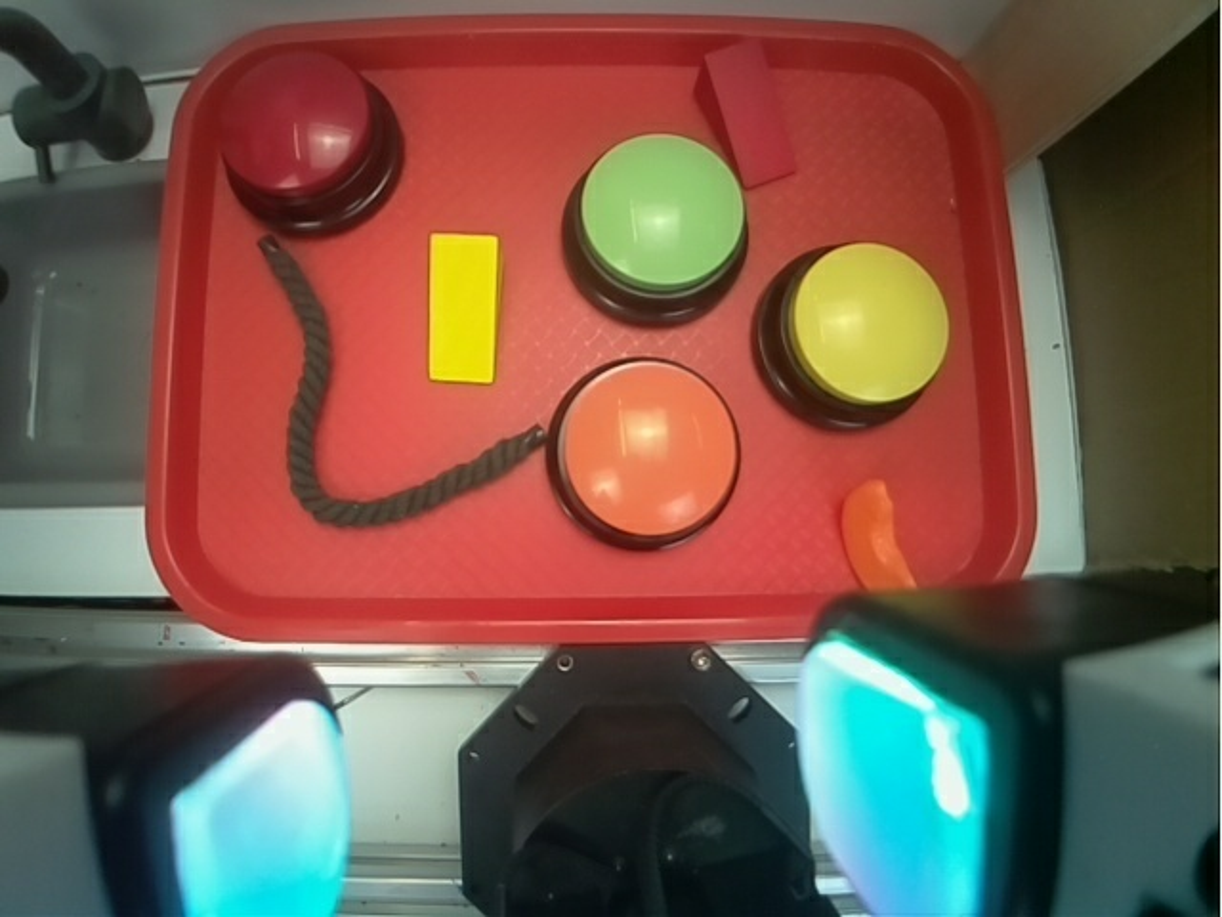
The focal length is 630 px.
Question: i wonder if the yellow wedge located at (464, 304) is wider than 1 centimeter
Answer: Yes.

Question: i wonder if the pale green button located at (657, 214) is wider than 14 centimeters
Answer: No.

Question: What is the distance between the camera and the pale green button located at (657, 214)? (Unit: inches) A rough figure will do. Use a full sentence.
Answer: In camera coordinates, the pale green button located at (657, 214) has a depth of 11 inches.

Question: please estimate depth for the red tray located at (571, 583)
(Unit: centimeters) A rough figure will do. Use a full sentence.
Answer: The estimated depth of the red tray located at (571, 583) from the camera is 29 centimeters.

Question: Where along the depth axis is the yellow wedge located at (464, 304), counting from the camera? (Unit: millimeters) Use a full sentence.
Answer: In camera coordinates, the yellow wedge located at (464, 304) has a depth of 283 millimeters.

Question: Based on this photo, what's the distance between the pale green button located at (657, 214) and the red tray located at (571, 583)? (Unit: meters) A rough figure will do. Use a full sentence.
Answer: The pale green button located at (657, 214) and the red tray located at (571, 583) sit about 0.17 meters from each other.

